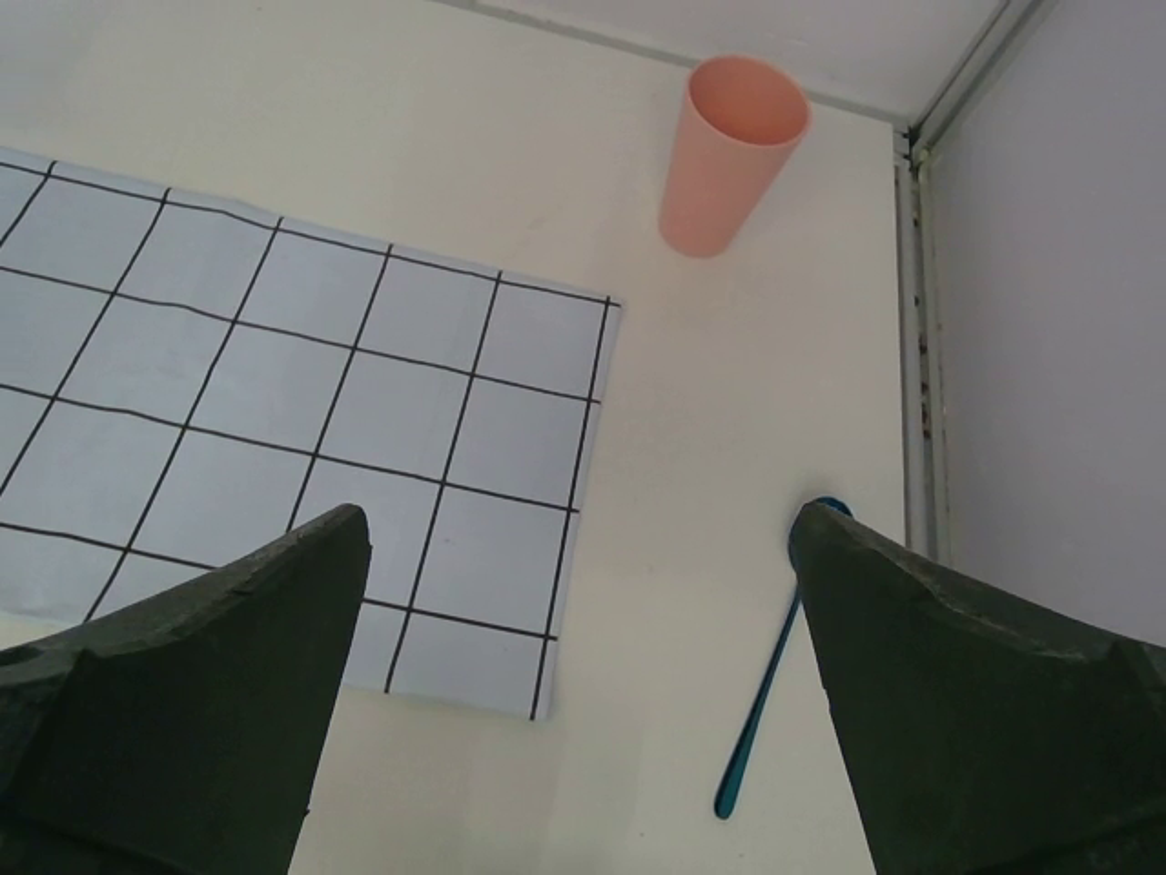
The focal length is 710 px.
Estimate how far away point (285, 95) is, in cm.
57.5
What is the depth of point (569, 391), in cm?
50.1
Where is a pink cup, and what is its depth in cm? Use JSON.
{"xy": [715, 135], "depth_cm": 45.5}
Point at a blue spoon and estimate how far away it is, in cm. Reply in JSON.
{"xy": [735, 773], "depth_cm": 41.3}
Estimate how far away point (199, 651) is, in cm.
8.3
